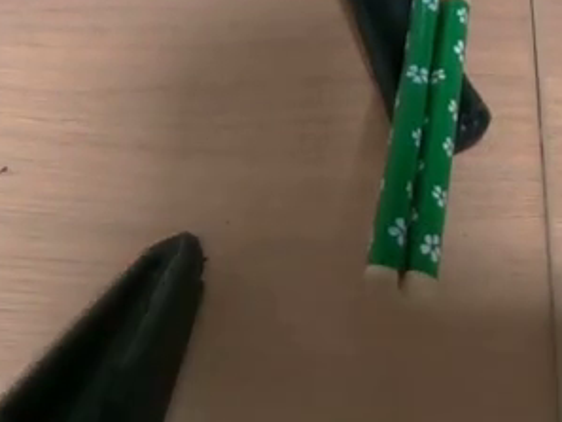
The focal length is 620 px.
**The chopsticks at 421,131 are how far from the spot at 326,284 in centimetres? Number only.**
4.3

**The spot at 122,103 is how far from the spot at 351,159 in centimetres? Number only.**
6.2

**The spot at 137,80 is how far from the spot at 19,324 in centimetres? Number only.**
6.9

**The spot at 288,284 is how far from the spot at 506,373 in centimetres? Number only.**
5.4

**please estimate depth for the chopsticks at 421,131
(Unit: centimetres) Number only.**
14.6

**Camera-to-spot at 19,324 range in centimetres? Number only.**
14.8

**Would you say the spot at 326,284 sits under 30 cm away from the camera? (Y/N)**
Y

